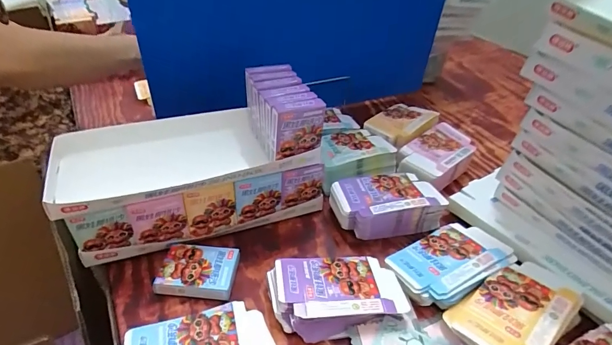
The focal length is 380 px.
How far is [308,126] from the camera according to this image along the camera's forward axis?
48.6 centimetres

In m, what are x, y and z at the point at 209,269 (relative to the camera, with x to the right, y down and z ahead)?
(-0.122, 0.122, 0.476)

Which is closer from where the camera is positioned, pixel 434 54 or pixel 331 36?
pixel 331 36

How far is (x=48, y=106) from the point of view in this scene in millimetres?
775

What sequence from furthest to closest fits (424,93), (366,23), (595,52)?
1. (424,93)
2. (366,23)
3. (595,52)

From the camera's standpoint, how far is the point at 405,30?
67.0 cm

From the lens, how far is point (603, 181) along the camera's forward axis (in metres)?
0.416

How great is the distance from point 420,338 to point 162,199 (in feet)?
1.130

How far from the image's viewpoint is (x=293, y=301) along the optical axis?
16.85 inches

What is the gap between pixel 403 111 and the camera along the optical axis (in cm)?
75.0

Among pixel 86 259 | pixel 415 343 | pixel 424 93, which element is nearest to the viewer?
pixel 415 343

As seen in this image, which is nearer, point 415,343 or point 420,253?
point 415,343

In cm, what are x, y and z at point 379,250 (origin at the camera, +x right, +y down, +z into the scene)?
(10.3, 10.9, 52.8)

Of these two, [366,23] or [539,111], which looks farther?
[366,23]

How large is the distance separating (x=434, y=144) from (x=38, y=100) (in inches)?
30.14

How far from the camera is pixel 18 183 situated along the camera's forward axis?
0.637m

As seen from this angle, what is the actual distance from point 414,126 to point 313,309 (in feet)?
1.366

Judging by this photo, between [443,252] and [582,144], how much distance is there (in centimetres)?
20.2

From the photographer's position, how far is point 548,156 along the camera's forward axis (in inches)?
18.53

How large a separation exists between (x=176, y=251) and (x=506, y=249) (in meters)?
0.430

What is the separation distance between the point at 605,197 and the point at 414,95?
1.815 ft

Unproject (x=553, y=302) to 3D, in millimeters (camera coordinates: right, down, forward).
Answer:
(279, 146, 427)

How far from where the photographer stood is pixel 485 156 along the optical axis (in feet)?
2.426
